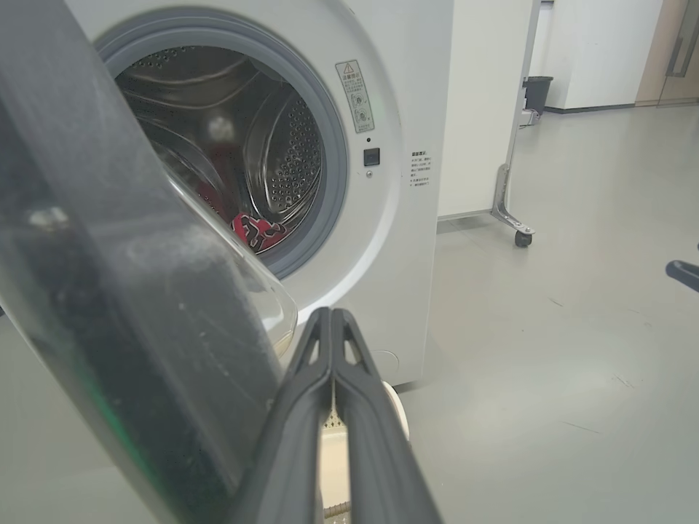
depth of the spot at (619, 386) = 68.6 cm
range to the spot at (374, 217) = 48.4 cm
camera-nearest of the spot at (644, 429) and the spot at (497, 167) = the spot at (644, 429)
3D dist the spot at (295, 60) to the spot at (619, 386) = 77.9 cm
